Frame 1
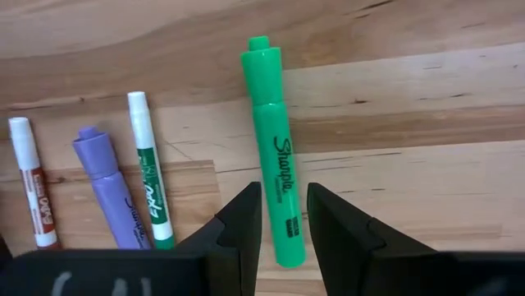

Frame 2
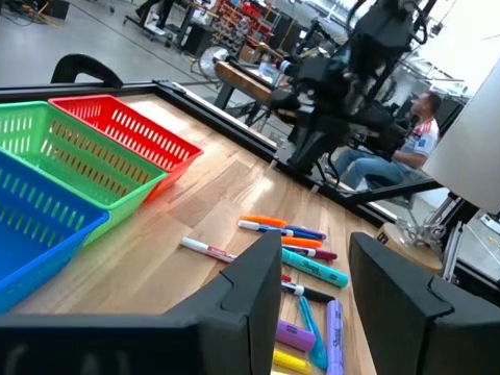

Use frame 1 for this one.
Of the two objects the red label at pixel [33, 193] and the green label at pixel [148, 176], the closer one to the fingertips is the green label.
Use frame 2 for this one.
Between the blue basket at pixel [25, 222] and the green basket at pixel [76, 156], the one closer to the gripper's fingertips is the blue basket.
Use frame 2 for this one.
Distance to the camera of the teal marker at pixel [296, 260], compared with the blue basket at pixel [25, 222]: farther.
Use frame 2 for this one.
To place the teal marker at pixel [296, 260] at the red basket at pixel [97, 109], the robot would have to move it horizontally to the left in the image.
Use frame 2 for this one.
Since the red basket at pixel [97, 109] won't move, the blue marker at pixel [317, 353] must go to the left in the image to meet it.
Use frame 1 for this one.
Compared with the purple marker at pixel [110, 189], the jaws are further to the right in the image.
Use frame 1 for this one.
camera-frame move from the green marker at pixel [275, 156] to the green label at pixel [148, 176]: 7 cm to the left, 1 cm down and 2 cm forward
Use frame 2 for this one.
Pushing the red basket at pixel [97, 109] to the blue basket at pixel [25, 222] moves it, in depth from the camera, closer
